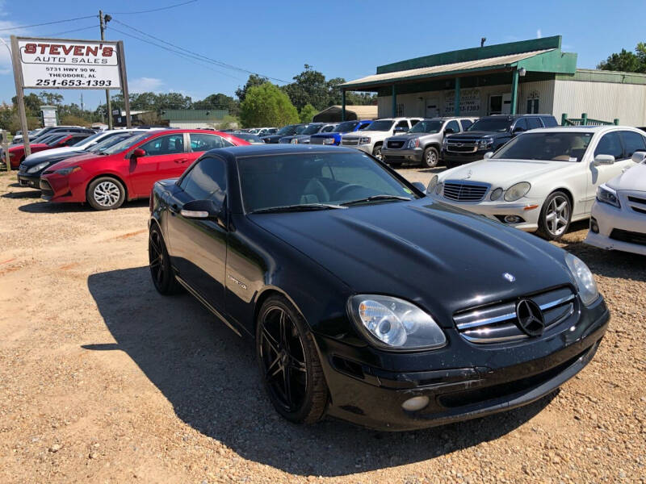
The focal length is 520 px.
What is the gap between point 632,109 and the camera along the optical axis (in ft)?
103

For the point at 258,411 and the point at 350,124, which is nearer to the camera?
the point at 258,411

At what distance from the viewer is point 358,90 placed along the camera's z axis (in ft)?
121

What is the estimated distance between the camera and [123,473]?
2.56m

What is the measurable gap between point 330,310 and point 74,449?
5.19ft

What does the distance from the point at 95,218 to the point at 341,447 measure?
27.4ft

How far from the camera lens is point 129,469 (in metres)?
2.58

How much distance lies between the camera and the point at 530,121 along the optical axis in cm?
1571

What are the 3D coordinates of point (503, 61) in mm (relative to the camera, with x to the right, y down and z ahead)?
(8649, -8649, 24750)

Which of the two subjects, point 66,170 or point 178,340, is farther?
point 66,170

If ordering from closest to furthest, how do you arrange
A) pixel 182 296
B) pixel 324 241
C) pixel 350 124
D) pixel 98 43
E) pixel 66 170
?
pixel 324 241 < pixel 182 296 < pixel 66 170 < pixel 98 43 < pixel 350 124

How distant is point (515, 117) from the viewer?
15812 millimetres

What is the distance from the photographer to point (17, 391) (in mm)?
3363

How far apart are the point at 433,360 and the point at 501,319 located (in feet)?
1.43

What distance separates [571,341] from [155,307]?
3.62m

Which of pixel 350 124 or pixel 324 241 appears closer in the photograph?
pixel 324 241

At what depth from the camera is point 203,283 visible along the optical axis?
13.0ft

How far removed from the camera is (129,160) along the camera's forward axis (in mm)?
10477

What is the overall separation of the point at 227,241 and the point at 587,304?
7.38ft

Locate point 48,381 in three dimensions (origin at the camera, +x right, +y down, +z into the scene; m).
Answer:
(-1.85, 0.95, 3.49)

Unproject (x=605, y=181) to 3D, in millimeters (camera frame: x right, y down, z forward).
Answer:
(4030, -871, 7375)

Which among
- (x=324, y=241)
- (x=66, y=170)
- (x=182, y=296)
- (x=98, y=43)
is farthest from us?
(x=98, y=43)

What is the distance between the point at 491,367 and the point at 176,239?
3.02 m
